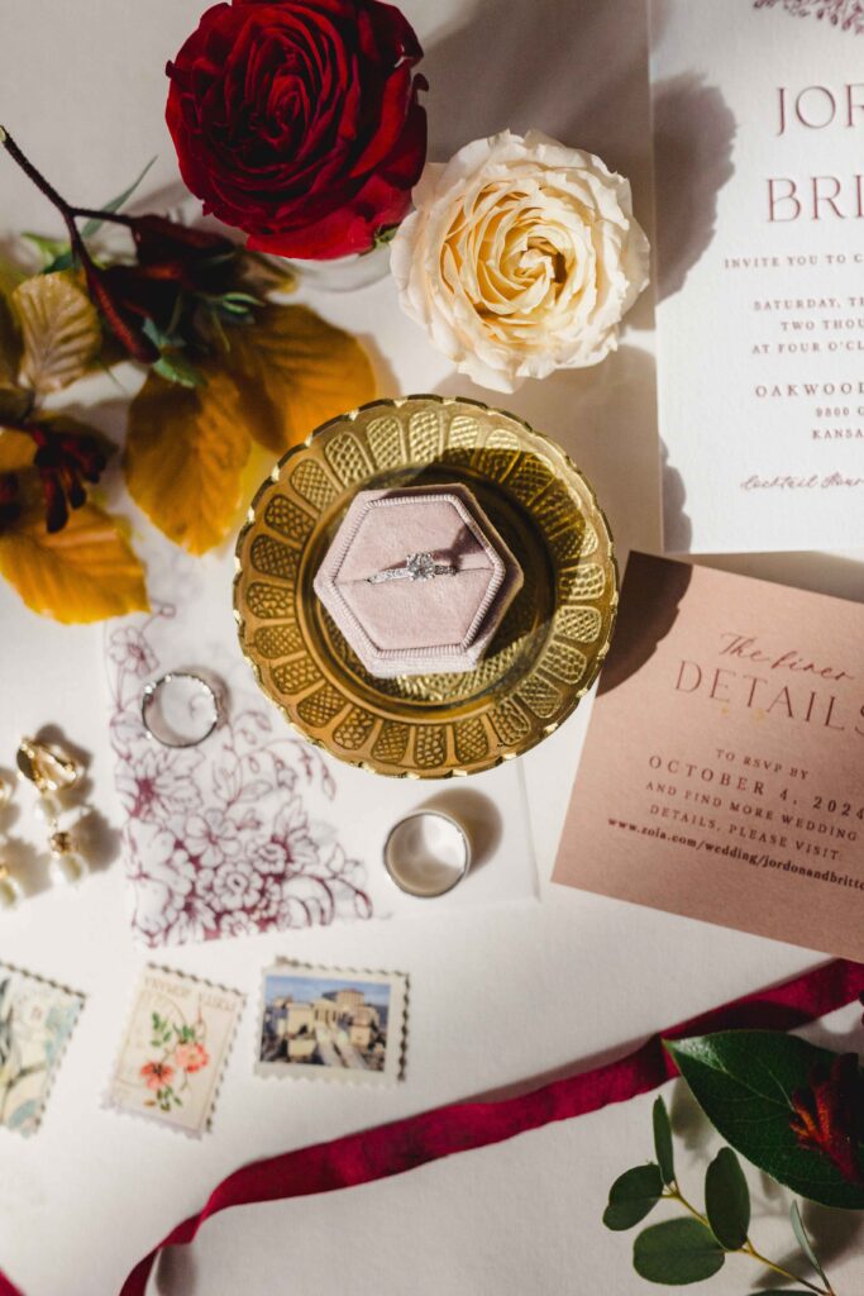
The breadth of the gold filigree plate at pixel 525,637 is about 9.2 cm.
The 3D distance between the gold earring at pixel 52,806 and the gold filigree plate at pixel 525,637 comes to 13.0 cm.
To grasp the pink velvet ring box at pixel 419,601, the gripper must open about 4.6 cm.
